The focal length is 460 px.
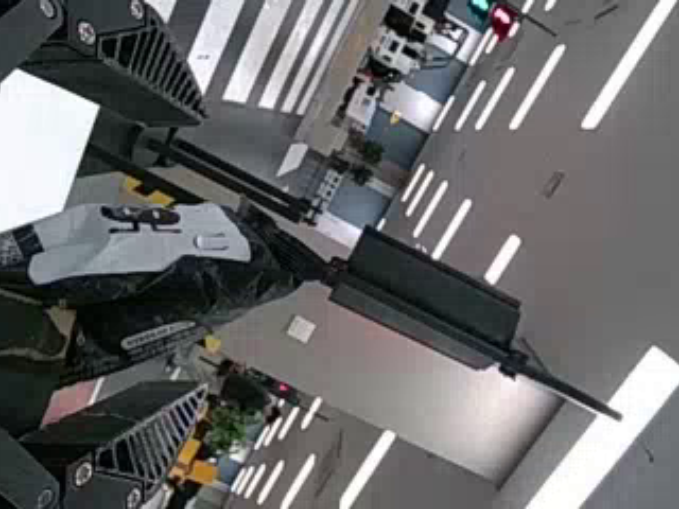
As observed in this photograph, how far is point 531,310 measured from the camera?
11.078ft

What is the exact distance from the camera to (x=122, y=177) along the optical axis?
7.586 feet

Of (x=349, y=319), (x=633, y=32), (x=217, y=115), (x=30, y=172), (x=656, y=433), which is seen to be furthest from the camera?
(x=633, y=32)

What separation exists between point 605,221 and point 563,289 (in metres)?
0.543

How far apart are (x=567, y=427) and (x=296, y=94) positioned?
162.84 inches

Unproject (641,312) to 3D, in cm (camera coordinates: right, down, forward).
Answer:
(158.2, 30.6, 227.8)

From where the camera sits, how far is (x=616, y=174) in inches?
122.60

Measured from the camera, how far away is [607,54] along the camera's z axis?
13.879 ft

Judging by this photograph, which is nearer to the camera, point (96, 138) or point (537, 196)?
point (96, 138)

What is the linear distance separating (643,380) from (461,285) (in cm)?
110.0

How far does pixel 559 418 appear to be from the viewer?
246.7cm

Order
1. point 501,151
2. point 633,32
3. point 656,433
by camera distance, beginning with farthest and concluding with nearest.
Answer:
point 501,151 → point 633,32 → point 656,433

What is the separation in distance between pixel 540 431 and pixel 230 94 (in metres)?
2.872

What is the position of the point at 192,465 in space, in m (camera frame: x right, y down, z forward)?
(-3.152, 4.555, 10.137)

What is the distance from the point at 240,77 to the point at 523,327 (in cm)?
272.5

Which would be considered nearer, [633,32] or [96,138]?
[96,138]

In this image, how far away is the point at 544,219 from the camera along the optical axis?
12.861 feet

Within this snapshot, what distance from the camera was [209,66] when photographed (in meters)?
2.574

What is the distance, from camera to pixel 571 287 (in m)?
3.013

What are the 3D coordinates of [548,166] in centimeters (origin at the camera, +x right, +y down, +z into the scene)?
(206.1, -87.0, 436.9)

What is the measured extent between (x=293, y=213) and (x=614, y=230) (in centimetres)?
207.3

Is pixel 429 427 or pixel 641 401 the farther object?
pixel 429 427

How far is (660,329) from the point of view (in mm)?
2102
